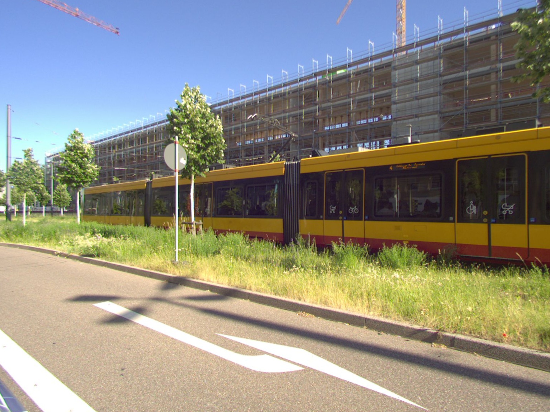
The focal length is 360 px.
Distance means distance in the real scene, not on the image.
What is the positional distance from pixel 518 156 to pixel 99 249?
11043mm

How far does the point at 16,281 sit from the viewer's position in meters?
7.48

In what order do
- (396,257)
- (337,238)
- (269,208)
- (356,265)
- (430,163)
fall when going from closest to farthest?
(356,265) < (396,257) < (430,163) < (337,238) < (269,208)

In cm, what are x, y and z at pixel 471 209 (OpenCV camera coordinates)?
(488, 9, 887)

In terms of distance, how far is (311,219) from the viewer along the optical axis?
1217 centimetres

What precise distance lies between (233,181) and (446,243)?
8.79 metres

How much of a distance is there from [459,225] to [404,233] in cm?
145

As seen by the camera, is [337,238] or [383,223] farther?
[337,238]

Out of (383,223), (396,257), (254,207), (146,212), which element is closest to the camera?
(396,257)

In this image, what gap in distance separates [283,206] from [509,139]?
24.3 ft

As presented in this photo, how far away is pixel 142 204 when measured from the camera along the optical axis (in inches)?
841

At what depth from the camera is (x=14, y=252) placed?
12589 mm

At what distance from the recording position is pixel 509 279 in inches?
304

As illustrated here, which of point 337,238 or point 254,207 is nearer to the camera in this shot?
point 337,238

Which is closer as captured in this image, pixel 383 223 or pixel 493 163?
pixel 493 163

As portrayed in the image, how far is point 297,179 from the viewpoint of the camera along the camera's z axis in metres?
12.7

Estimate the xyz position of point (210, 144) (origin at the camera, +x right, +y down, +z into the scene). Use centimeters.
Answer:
(-216, -200, 1205)

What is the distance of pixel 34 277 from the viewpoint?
7939mm

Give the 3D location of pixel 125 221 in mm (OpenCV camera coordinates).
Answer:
(-9363, 931, 22562)

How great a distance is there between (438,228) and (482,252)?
1.13 m

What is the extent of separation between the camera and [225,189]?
51.2 feet

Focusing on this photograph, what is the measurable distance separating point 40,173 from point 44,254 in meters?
16.8

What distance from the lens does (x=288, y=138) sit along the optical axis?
2091 inches
